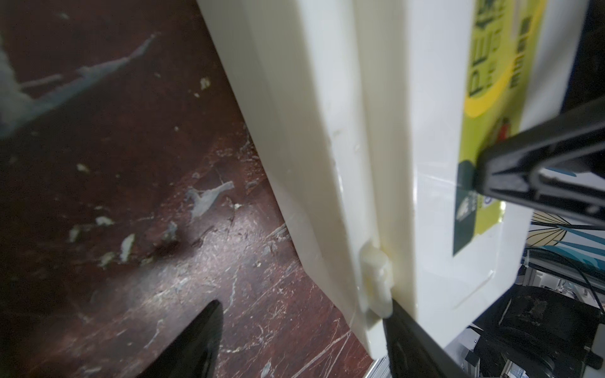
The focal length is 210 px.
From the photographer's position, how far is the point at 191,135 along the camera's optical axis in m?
0.099

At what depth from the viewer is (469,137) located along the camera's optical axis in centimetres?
6.6

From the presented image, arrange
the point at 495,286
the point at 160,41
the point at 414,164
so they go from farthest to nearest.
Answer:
the point at 495,286, the point at 160,41, the point at 414,164

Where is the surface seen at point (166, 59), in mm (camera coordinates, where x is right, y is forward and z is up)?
(-55, 87, 50)

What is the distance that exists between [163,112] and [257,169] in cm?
5.0

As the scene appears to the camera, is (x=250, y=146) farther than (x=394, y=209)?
Yes

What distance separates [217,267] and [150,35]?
10.7cm

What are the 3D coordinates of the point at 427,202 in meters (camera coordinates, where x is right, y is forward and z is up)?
(0.040, 0.067, -0.004)

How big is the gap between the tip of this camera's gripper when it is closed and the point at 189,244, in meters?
0.065

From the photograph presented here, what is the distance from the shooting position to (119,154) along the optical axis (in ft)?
0.282

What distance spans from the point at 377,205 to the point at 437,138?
26 millimetres

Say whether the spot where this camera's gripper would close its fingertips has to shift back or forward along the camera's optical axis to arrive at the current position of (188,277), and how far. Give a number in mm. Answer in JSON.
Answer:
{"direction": "forward", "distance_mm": 19}

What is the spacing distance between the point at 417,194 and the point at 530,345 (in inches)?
13.68

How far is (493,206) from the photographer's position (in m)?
0.085

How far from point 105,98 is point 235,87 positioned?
0.049 m

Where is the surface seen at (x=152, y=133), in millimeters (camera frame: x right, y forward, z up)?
(-64, 90, 22)

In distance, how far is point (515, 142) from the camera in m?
0.066

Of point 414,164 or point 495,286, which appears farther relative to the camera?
point 495,286

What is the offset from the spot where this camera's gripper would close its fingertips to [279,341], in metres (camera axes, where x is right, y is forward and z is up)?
(-0.017, 0.071, -0.062)

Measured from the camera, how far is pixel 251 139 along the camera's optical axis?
11.5cm

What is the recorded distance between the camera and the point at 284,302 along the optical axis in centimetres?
16.0

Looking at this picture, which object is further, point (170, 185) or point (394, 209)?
point (170, 185)

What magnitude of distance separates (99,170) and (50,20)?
0.047 meters

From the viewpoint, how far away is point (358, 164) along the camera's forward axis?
6.5cm

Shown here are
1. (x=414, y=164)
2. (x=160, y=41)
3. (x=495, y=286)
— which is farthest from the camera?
(x=495, y=286)

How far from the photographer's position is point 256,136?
0.109 meters

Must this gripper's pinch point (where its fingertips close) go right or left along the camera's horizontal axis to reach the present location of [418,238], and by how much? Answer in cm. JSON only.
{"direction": "right", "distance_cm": 3.9}
